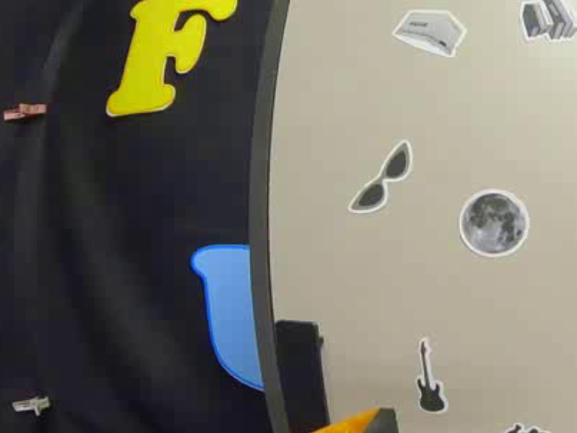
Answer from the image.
| camera range to the dark handle seen at (299,372) | 12.0 inches |
| pixel (492,279) distance to camera | 10.3 inches |
| range pixel (504,323) to the dark handle seen at (299,372) | 5.6 inches |
| pixel (292,279) vs pixel (504,323) farther | pixel (292,279) |
| pixel (507,279) observed depth | 10.1 inches |
